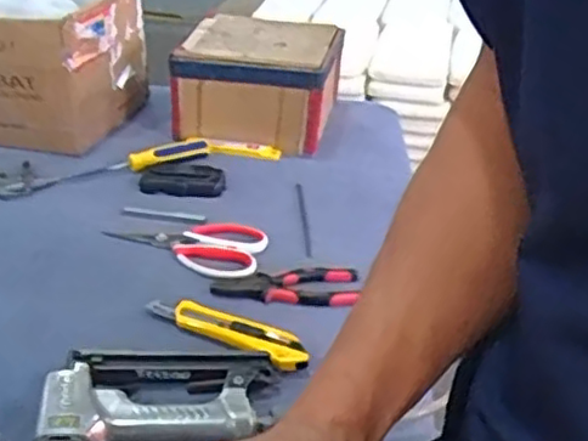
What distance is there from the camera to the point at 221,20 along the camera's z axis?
46.15 inches

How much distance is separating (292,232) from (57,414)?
0.390 meters

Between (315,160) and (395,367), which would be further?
(315,160)

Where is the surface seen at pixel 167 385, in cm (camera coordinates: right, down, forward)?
(-10.8, 14.2, 63.2)

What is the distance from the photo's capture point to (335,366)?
368 millimetres

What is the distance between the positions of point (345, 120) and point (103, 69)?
0.380 m

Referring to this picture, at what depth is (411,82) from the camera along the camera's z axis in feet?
7.148

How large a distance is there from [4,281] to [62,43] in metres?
0.340

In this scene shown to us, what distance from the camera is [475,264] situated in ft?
1.278

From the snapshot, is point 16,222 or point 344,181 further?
point 344,181

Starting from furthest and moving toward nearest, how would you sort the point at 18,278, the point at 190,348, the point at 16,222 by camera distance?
the point at 16,222, the point at 18,278, the point at 190,348

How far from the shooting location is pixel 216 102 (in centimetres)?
105.7

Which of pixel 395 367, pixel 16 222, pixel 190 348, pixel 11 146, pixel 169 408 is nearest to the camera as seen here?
pixel 395 367

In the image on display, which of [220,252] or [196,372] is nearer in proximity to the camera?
[196,372]

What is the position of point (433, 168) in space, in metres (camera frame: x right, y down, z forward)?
(0.072, -0.028, 0.422)

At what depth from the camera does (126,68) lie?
1080 millimetres

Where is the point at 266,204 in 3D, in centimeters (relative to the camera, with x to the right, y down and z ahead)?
(-3.4, -1.9, 91.8)

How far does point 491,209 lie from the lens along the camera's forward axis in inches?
15.53

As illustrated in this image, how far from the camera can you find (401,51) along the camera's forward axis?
7.564ft

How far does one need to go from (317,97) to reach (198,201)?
0.235 m

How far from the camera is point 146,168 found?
3.199ft

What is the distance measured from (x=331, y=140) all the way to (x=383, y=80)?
1.149 metres

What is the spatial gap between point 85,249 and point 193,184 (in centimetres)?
18.1
